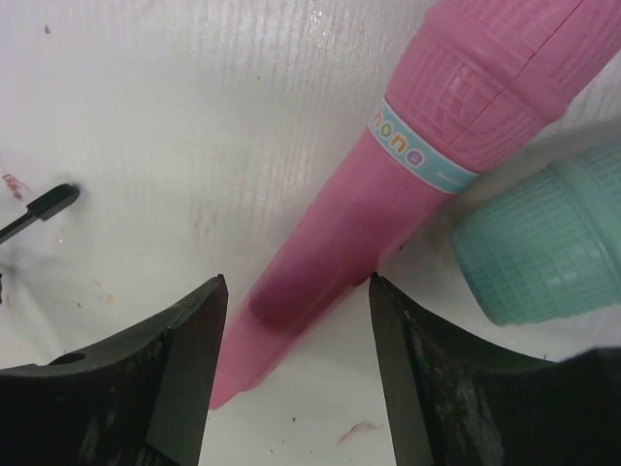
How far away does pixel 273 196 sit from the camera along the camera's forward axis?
16.3 cm

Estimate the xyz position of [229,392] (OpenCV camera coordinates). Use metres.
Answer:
(-0.039, 0.073, 0.177)

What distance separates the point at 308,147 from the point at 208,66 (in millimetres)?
51

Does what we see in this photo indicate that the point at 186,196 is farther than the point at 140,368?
Yes

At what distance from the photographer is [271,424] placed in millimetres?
221

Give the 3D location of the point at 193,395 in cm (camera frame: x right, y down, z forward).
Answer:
(-3.3, 4.4, 10.5)

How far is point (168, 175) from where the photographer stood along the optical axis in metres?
0.175

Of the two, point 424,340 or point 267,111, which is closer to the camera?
point 424,340

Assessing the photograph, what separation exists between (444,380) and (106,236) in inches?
7.62

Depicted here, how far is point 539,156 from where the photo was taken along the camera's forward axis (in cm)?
12.7

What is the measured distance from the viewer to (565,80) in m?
0.085

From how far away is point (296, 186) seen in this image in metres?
0.158

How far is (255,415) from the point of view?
0.726ft

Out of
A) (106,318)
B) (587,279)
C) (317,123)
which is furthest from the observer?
(106,318)

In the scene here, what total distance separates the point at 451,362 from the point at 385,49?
10.6 cm

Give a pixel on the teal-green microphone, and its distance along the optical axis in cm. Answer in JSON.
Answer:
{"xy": [543, 243], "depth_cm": 10.2}

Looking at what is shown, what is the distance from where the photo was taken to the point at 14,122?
19.1cm

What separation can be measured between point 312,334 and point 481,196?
3.92 inches

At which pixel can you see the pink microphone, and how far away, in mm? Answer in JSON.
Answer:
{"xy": [427, 146], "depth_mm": 98}
